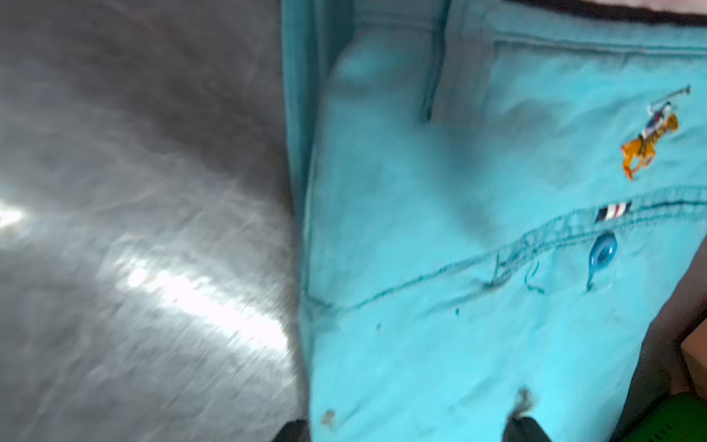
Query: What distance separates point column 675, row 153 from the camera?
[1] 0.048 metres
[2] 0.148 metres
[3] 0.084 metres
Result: [2]
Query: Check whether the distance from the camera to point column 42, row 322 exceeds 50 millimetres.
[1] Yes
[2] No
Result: [1]
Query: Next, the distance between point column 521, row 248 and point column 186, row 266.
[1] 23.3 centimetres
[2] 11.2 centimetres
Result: [2]
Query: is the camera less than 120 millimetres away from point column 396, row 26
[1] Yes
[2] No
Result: [1]
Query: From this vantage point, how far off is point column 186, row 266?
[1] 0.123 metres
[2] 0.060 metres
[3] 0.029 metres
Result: [1]
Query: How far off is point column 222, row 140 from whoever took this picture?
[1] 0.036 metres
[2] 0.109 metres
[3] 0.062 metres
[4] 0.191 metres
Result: [2]
